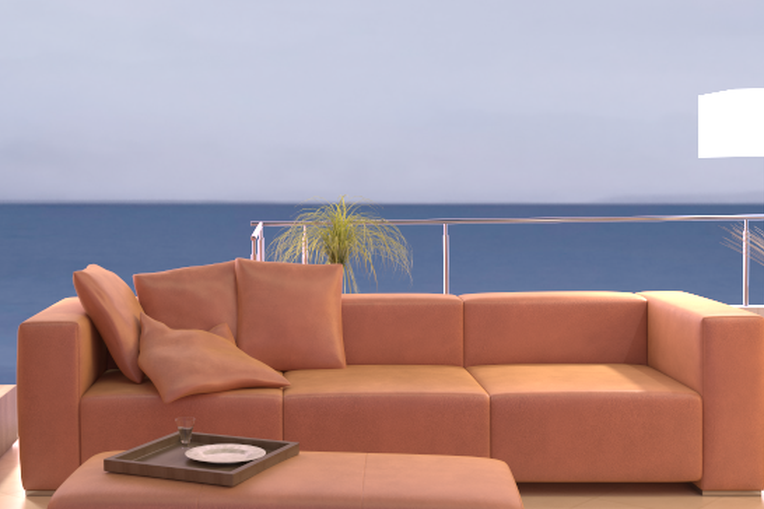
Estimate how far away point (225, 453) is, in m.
3.672
